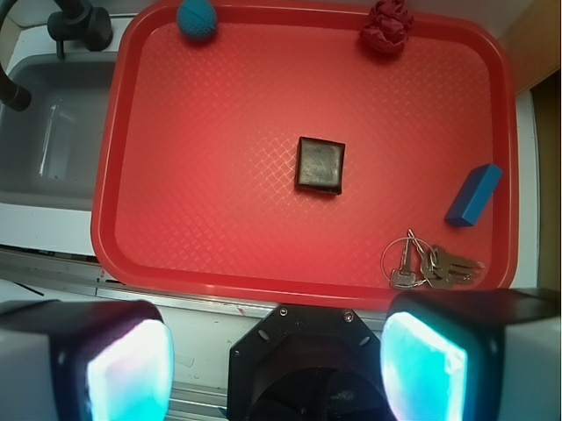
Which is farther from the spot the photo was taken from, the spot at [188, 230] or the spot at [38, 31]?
Of the pair the spot at [188, 230] and the spot at [38, 31], the one farther out is the spot at [38, 31].
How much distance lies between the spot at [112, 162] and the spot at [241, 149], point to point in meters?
distance from the spot at [112, 162] to the spot at [241, 149] is roughly 0.133 metres
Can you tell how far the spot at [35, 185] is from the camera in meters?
The distance between the lens and the spot at [35, 185] is 0.314 metres.
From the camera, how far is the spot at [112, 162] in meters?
The image puts the spot at [112, 162] at a depth of 0.290 metres.
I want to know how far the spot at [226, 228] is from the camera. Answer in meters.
In this image, the depth of the spot at [226, 228] is roughly 0.289 metres.
